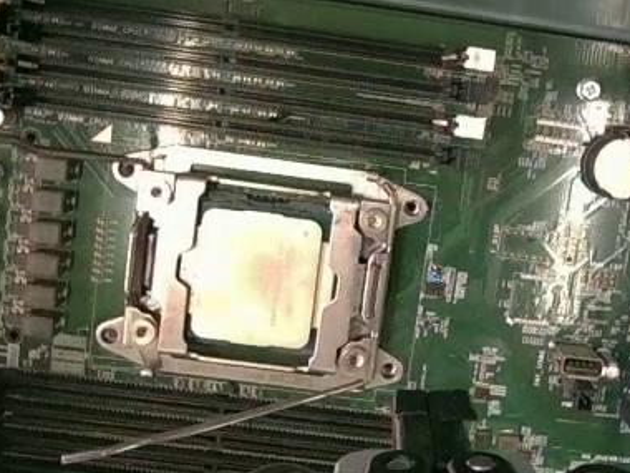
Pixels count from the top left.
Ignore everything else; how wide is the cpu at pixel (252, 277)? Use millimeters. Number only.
46

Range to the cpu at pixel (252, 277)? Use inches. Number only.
8.4

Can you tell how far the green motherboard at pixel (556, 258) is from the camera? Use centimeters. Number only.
22.5

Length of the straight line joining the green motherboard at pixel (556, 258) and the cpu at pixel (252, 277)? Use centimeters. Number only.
10.2

